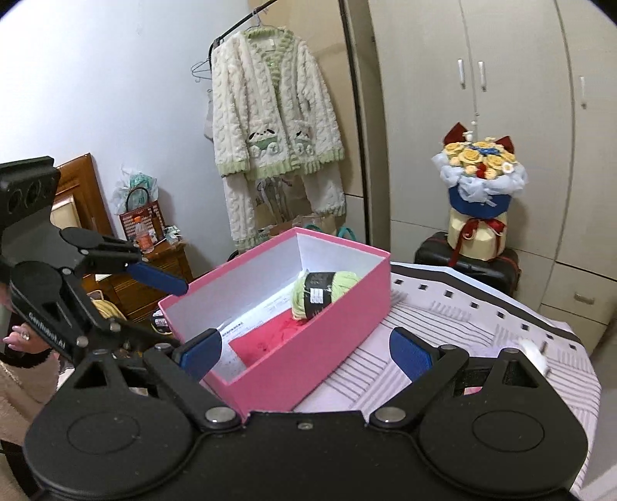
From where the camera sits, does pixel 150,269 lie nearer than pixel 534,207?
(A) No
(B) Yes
B

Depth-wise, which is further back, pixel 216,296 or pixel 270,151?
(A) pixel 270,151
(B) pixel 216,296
A

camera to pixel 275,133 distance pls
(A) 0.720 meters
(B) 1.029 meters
B

